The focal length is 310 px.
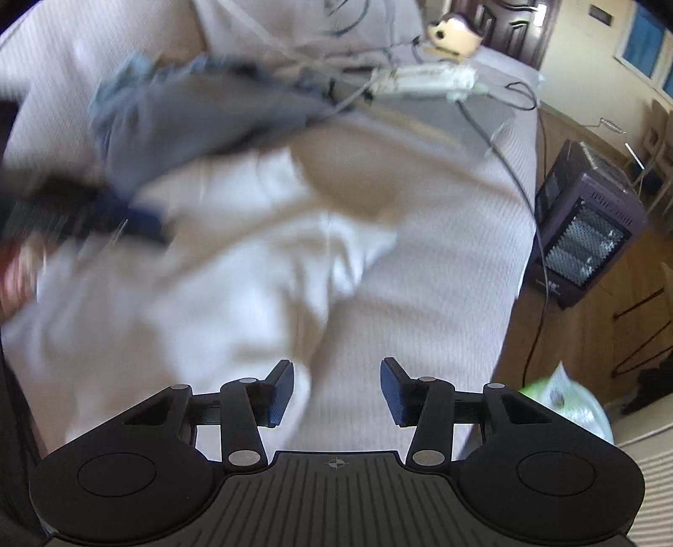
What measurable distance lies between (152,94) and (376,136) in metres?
0.33

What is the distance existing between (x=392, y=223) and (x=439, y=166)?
15.8 centimetres

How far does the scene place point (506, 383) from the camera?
0.65m

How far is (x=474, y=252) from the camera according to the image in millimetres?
310

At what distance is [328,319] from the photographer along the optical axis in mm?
255

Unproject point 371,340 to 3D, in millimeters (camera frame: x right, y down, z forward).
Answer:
(26, 39, 250)

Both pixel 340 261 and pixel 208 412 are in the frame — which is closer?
pixel 208 412

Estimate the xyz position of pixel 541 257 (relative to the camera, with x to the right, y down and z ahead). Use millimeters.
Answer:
(533, -89, 697)

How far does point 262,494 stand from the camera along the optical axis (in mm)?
47

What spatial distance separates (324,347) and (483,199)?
0.27 metres

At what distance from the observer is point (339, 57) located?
697 mm

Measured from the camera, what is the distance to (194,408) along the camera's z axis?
76 mm

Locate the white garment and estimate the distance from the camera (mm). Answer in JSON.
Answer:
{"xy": [218, 261], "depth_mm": 275}

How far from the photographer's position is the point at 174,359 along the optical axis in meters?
0.23

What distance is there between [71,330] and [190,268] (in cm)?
14.2

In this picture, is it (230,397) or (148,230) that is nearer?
(230,397)

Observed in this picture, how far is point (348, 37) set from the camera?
71.3 centimetres

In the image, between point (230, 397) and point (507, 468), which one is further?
point (230, 397)
